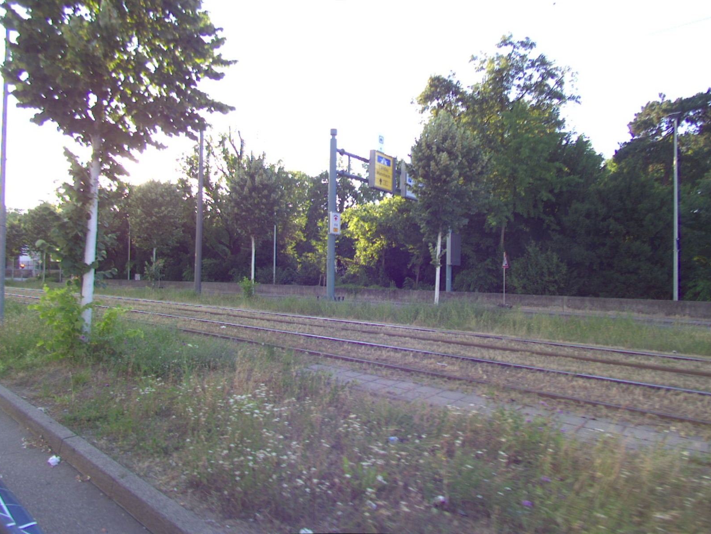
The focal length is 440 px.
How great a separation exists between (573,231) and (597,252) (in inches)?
82.8

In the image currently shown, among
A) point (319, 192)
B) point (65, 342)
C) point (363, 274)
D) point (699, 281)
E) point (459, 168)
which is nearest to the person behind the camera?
point (65, 342)

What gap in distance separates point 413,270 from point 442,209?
19.1 metres

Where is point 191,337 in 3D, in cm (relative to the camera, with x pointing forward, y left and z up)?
(900, 337, -142)

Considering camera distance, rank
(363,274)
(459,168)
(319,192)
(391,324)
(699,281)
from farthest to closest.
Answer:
1. (319,192)
2. (363,274)
3. (699,281)
4. (459,168)
5. (391,324)

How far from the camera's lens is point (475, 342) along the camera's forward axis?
9596mm

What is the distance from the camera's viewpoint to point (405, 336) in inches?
399

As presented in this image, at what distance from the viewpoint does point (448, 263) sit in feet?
105

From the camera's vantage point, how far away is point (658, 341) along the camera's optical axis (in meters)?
10.1

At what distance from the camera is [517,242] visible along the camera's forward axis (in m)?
30.1

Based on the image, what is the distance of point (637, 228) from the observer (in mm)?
22239

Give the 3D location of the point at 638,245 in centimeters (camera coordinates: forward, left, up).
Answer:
(2180, -1363, 102)

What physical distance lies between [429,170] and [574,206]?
17145mm

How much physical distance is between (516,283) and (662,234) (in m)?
7.12

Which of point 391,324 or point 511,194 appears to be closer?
point 391,324

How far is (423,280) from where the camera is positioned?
33713mm

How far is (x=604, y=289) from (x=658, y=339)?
15.0 metres

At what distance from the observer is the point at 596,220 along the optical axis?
75.4 ft

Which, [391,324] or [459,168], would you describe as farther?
[459,168]

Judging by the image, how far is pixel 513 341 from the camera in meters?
9.78

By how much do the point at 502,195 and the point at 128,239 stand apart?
48.0 meters

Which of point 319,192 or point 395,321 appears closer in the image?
point 395,321

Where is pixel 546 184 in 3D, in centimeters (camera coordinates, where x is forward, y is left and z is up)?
(2668, -1136, 473)
